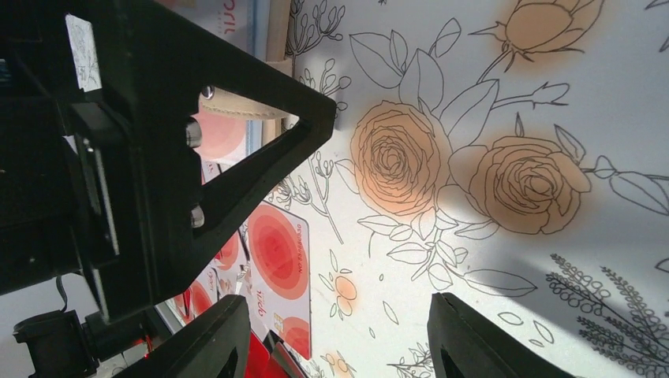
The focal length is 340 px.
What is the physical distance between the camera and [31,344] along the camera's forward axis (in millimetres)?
351

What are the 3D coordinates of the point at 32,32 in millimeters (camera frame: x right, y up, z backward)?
(-83, 44, -92)

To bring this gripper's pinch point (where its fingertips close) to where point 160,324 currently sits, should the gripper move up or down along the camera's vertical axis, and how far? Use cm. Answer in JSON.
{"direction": "down", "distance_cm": 13.4}

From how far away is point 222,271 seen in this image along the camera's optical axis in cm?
24.4

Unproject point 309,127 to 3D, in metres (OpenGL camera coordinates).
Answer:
(-0.009, 0.022, -0.117)

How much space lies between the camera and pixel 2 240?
7.0 cm

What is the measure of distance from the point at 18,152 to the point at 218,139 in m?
0.115

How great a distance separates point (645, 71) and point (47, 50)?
0.144m

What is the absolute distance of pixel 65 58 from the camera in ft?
0.296

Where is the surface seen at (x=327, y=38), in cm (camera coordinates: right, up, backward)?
(-0.3, 5.6, -12.2)

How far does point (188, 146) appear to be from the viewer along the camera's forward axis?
7.3cm

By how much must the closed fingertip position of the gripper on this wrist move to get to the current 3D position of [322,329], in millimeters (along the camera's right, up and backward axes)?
(-9, -36, -76)

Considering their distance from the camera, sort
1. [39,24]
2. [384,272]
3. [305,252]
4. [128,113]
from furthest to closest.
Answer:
[305,252] > [384,272] > [39,24] > [128,113]

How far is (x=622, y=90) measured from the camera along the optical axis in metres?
0.069

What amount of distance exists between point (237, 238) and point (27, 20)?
5.72 inches

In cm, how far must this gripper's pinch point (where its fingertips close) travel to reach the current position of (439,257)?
3.8

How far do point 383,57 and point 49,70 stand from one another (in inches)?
3.82

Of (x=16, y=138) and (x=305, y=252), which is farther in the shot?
(x=305, y=252)

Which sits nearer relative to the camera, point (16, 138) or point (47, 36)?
point (16, 138)

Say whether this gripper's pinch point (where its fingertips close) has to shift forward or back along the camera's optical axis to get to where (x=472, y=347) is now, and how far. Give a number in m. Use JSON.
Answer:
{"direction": "back", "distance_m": 0.029}

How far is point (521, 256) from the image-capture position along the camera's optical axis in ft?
0.301

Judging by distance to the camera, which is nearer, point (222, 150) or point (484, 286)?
point (484, 286)

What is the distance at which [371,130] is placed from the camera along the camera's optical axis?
4.64 inches

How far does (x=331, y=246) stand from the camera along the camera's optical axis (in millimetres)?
149

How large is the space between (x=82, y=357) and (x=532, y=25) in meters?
0.509

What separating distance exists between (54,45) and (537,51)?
0.124 meters

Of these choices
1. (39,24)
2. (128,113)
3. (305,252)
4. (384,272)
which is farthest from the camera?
(305,252)
